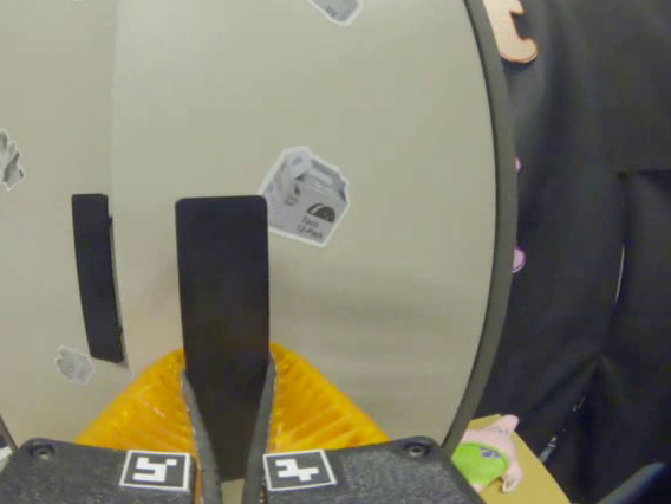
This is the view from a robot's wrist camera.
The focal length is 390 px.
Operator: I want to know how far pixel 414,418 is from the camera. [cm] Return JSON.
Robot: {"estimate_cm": 25.6}
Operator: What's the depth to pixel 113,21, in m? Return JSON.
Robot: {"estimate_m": 0.216}
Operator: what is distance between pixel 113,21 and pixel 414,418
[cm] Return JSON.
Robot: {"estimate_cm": 42.7}
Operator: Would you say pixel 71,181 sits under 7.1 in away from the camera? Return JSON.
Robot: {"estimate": false}
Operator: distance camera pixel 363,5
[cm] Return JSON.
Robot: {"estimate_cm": 19.6}
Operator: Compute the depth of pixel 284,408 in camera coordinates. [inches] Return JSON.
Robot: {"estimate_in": 3.9}
